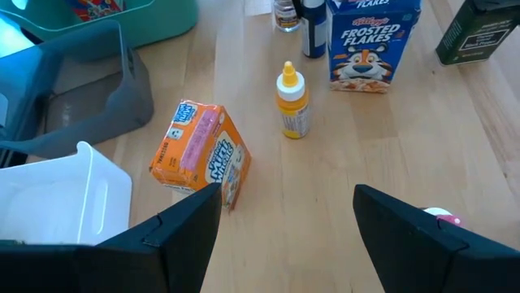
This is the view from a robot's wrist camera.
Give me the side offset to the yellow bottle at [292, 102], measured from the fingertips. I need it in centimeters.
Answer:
1.9 centimeters to the right.
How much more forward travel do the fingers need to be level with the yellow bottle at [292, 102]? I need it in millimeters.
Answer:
Approximately 165 millimeters.
